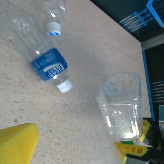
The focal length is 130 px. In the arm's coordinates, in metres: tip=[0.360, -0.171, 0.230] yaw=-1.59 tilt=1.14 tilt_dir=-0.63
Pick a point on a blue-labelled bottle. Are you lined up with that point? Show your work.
Blue-labelled bottle: at (48, 63)
Spot straight below the gripper: (4, 130)
Offset right in the picture: about 0.032 m
Offset up in the picture: about 0.124 m
Picture right, in the arm's axes = (cos(yaw), sin(yaw)) = (cos(-1.59), sin(-1.59)) = (-0.019, -1.000)
Picture up, in the arm's axes = (-sin(yaw), cos(yaw)) = (1.000, -0.019)
Move = offset right * picture right + offset up * picture up = 0.032 * (-0.019, -1.000) + 0.124 * (1.000, -0.019) = (0.123, -0.034) m
Target = tip + move = (0.360, -0.171) + (0.123, -0.034) = (0.483, -0.205) m
Length of the move = sqrt(0.123^2 + (-0.034)^2) = 0.128 m
Lined up (within 0.02 m)? 0.128 >= 0.02, so no
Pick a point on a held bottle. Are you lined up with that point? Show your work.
Held bottle: at (123, 106)
Spot straight below the gripper: (4, 130)
Offset right in the picture: about 0.070 m
Offset up in the picture: about 0.030 m
Picture right, in the arm's axes = (cos(yaw), sin(yaw)) = (cos(-1.59), sin(-1.59)) = (-0.019, -1.000)
Picture up, in the arm's axes = (-sin(yaw), cos(yaw)) = (1.000, -0.019)
Move = offset right * picture right + offset up * picture up = 0.070 * (-0.019, -1.000) + 0.030 * (1.000, -0.019) = (0.029, -0.071) m
Target = tip + move = (0.360, -0.171) + (0.029, -0.071) = (0.389, -0.242) m
Length of the move = sqrt(0.029^2 + (-0.071)^2) = 0.077 m
Lined up (within 0.02 m)? 0.077 >= 0.02, so no
